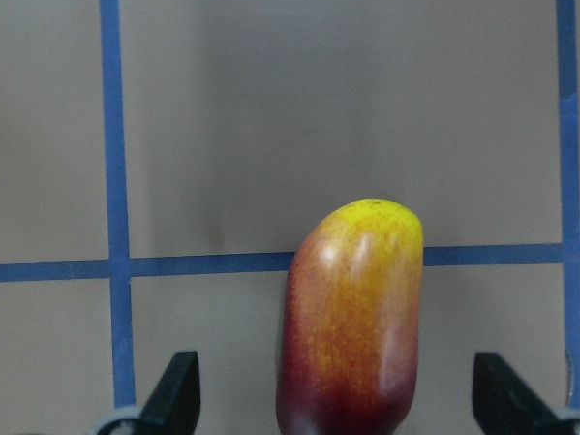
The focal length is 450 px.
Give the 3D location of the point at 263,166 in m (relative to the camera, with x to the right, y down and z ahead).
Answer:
(-0.014, -0.027, 0.241)

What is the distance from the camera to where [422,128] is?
0.24 m

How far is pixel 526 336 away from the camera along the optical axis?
24.4 centimetres

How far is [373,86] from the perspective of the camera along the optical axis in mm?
238

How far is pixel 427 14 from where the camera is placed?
0.23 meters

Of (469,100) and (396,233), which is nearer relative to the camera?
(396,233)

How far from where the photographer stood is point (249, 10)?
0.771 feet

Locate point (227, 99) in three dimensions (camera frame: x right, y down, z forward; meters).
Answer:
(-0.033, -0.062, 0.239)

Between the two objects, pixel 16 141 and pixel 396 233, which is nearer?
pixel 396 233

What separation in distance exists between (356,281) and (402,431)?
0.10 m

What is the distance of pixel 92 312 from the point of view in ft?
0.80

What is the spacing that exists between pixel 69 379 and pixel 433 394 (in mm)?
198

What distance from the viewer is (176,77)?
9.35 inches

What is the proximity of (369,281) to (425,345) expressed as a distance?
0.07 meters

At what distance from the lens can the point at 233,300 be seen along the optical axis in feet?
0.81

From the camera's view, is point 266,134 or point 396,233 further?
point 266,134

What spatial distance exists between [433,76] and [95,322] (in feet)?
0.73

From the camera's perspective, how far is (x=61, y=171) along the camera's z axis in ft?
0.79

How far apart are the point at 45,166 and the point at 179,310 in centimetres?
10.4

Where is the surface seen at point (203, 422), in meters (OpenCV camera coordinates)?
(-0.047, 0.113, 0.250)

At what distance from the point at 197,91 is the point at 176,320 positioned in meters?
0.12
